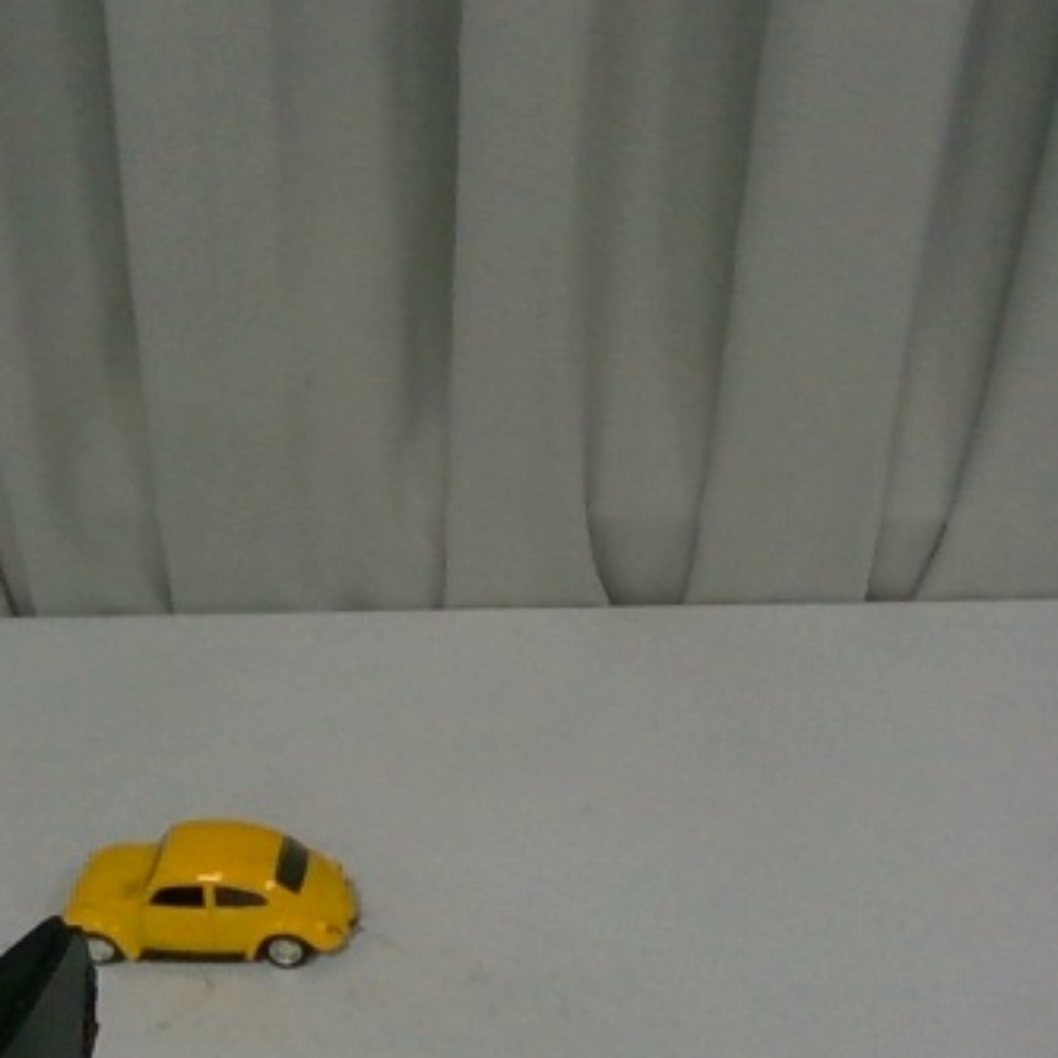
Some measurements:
At its longest, the car measures roughly 96 mm.
The real-world width of the car is close to 46 mm.
The distance between the lens and the car is 412 mm.
